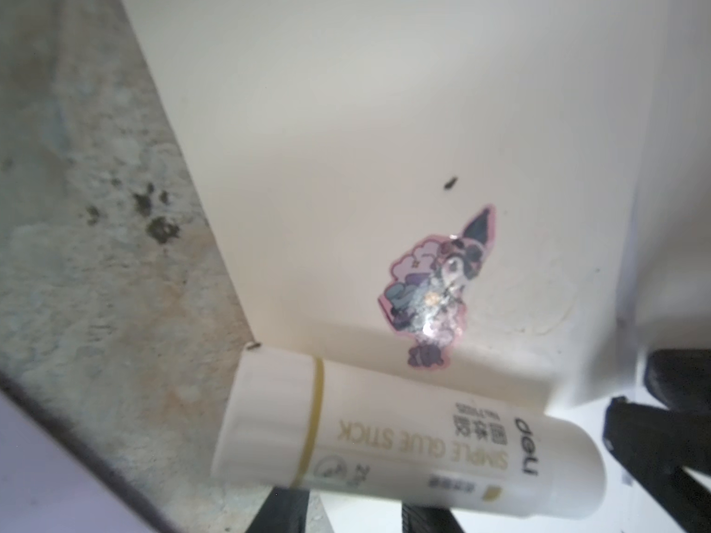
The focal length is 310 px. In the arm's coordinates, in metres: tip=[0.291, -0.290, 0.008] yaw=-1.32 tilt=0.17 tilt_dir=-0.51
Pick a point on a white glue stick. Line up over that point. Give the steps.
White glue stick: at (407, 436)
Spot straight below the gripper: (352, 469)
Offset right in the image ≈ 0.008 m
Offset up in the image ≈ 0.034 m
Image right, in the arm's axes = (cos(yaw), sin(yaw)) = (cos(-1.32), sin(-1.32)) = (0.248, -0.969)
Image up, in the arm's axes = (-sin(yaw), cos(yaw)) = (0.969, 0.248)
Move = offset right × image right + offset up × image up = 0.008 × (0.248, -0.969) + 0.034 × (0.969, 0.248) = (0.035, 0.001) m
Target = tip + move = (0.291, -0.290) + (0.035, 0.001) = (0.326, -0.289) m
Length of the move = √(0.035² + 0.001²) = 0.035 m
Lined up to begin with (within 0.02 m)? 0.035 ≥ 0.02, so no
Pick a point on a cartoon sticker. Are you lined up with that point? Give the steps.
Cartoon sticker: at (437, 292)
Spot straight below the gripper: (352, 469)
Offset right in the image ≈ 0.021 m
Offset up in the image ≈ 0.053 m
Image right, in the arm's axes = (cos(yaw), sin(yaw)) = (cos(-1.32), sin(-1.32)) = (0.248, -0.969)
Image up, in the arm's axes = (-sin(yaw), cos(yaw)) = (0.969, 0.248)
Move = offset right × image right + offset up × image up = 0.021 × (0.248, -0.969) + 0.053 × (0.969, 0.248) = (0.057, -0.007) m
Target = tip + move = (0.291, -0.290) + (0.057, -0.007) = (0.348, -0.297) m
Length of the move = √(0.057² + (-0.007)²) = 0.057 m
Lined up (within 0.02 m)? 0.057 ≥ 0.02, so no
